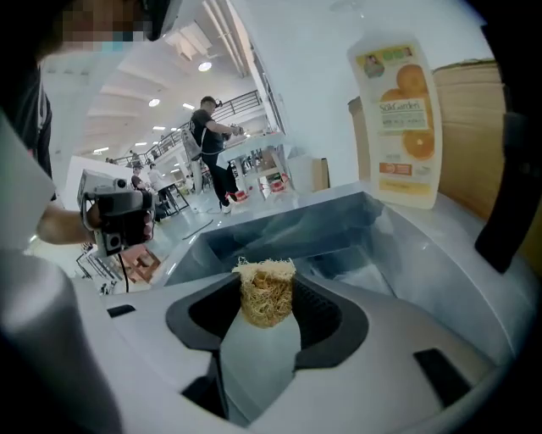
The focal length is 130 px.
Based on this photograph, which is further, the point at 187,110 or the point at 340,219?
the point at 187,110

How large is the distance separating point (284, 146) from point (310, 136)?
237 mm

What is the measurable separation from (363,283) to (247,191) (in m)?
0.78

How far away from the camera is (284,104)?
4.082 feet

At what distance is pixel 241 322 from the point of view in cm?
17.2

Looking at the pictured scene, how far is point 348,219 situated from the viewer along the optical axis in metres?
0.22

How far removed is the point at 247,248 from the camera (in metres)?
0.27

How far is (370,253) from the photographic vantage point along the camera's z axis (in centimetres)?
21.2

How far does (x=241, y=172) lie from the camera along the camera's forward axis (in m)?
1.19

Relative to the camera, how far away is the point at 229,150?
1.01m

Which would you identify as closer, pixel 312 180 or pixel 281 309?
pixel 281 309

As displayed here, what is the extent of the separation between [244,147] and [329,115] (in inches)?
28.35

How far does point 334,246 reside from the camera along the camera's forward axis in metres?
0.26

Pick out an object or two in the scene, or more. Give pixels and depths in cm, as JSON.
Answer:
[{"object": "scrubber", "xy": [267, 294], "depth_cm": 9.9}]

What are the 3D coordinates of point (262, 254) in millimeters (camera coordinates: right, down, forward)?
(-16, 94, 273)

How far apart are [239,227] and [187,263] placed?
0.380 feet

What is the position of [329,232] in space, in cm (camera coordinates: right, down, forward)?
(11.9, 4.1, 23.9)
